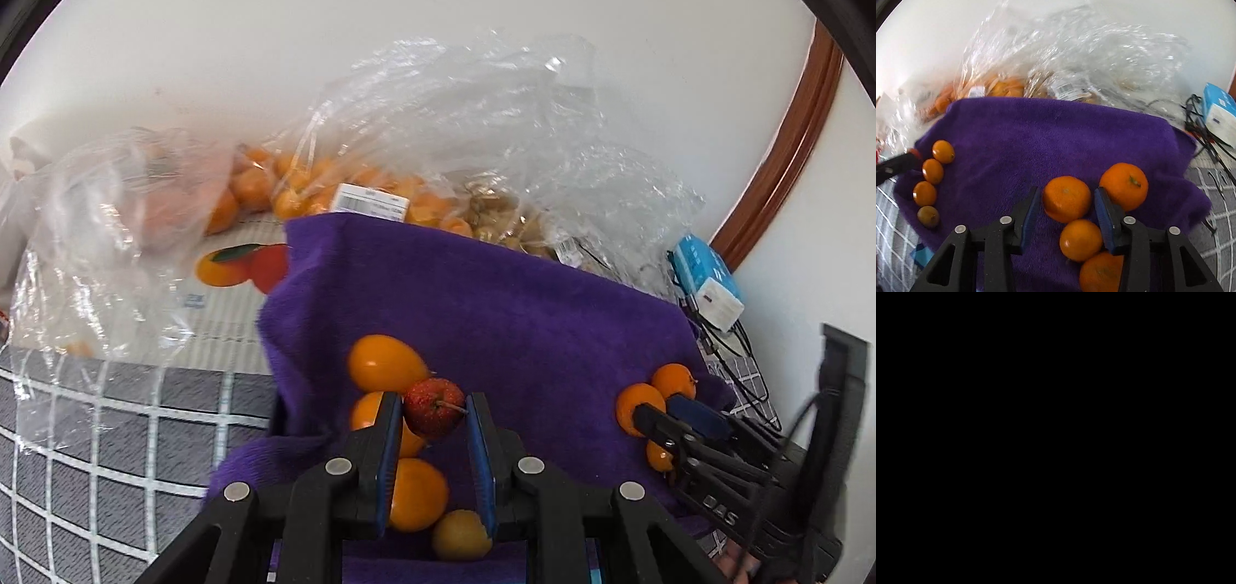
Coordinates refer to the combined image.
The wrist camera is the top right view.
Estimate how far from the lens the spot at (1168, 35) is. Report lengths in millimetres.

127 mm

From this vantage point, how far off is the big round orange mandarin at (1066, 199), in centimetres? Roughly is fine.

11 cm

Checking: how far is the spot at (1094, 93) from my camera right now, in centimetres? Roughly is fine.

20 cm

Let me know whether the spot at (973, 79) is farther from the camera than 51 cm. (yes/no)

no

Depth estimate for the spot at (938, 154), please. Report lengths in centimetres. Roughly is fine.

16 cm

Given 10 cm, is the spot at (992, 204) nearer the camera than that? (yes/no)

no

